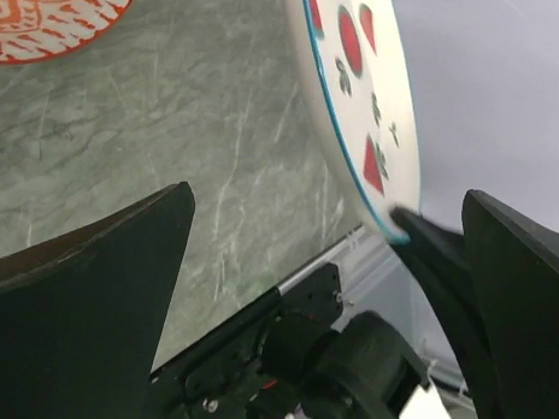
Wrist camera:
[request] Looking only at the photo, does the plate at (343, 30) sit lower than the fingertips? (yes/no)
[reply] No
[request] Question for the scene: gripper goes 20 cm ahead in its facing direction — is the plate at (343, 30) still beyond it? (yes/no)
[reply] No
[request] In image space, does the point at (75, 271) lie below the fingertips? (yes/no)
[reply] Yes
